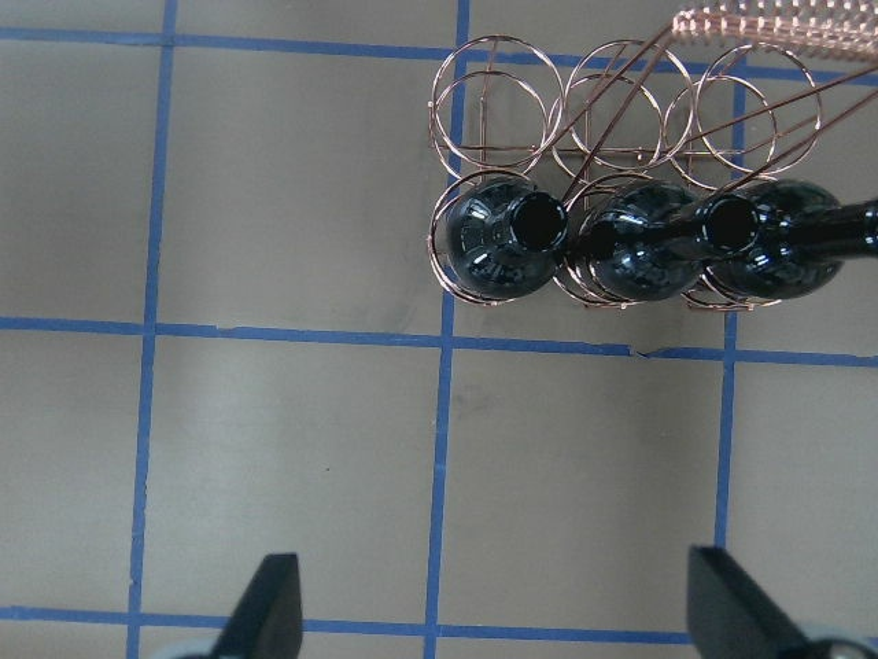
The forward offset of the bottle @ [810, 232] from the gripper's fingertips along the tool axis is 0.19 metres.
In the gripper frame, the vertical correction needed to align with the bottle @ [810, 232] is 0.09 metres up.
Compared with the fingertips, the bottle @ [810, 232] sits off to the side by 0.18 metres right.
